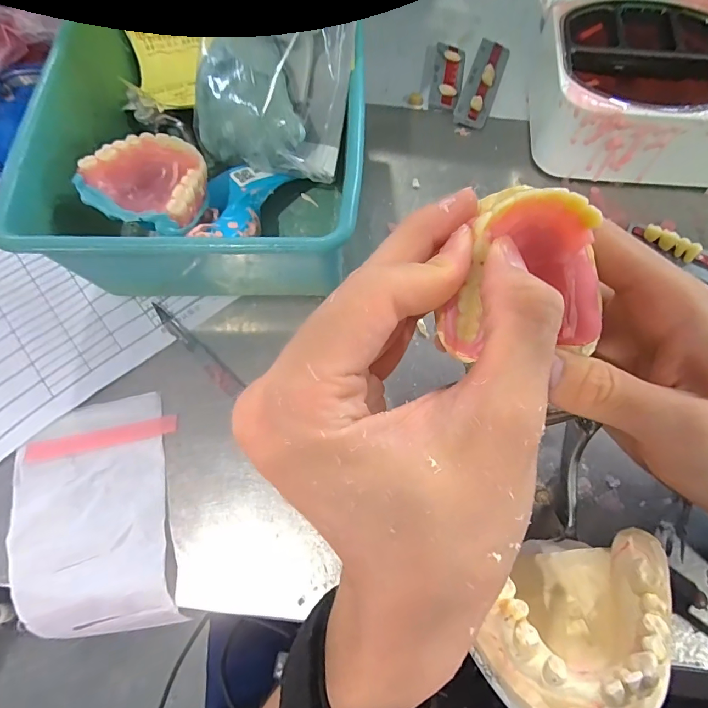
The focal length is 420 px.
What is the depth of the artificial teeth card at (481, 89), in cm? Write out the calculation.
Edge pixels: (498, 42), (465, 127)
Real span ≈ 6.6 cm
Span in pixels = √((498 - 465)² + (127 - 42)²) = 91 px
Depth = focal length × real span / span in pixels = 420 × 6.6 / 91 = 30.5 cm
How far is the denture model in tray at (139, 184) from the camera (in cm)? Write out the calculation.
Edge pixels: (72, 180), (207, 179)
Real span ≈ 6.9 cm
Span in pixels = √((207 - 72)² + (180 - 179)²) = 135 px
Depth = focal length × real span / span in pixels = 420 × 6.9 / 135 = 21.5 cm
